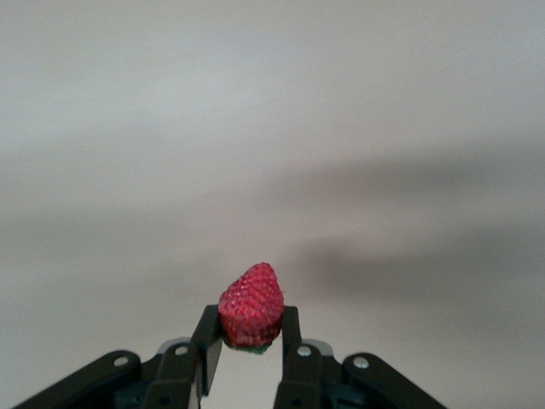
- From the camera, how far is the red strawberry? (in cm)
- 14.1 cm
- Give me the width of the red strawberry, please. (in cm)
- 2.9 cm
